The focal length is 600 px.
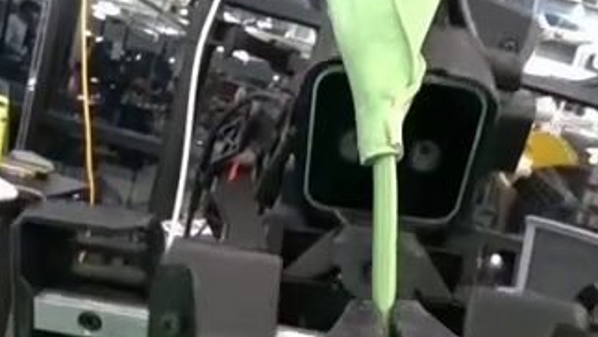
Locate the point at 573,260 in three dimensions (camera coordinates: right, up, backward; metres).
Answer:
(0.935, -0.311, -1.973)

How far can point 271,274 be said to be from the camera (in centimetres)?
13.6

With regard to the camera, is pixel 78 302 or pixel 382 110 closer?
pixel 382 110

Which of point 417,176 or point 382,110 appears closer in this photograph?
point 382,110

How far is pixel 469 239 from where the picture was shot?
16.6 cm

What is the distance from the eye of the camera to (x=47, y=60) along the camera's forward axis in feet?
10.867

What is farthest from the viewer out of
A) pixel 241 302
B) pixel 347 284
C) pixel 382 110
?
pixel 347 284

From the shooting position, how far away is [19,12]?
3375 mm

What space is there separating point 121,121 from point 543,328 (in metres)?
3.542

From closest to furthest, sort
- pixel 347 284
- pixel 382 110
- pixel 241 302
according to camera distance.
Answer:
pixel 382 110
pixel 241 302
pixel 347 284

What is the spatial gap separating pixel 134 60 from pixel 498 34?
3.463 m

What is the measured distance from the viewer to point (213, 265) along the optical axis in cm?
13.7

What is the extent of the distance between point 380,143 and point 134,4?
355.7cm

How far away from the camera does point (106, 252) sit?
0.500 feet

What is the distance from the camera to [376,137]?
10.9 centimetres

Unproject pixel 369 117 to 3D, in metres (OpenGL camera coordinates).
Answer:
(0.013, 0.009, -0.111)

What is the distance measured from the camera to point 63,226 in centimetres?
15.0

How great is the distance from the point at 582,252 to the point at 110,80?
2.641m

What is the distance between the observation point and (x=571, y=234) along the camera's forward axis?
1.984 metres

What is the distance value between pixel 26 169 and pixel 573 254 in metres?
1.999

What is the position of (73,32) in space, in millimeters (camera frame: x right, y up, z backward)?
(-1200, 719, -3348)

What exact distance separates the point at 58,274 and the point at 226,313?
0.047 meters
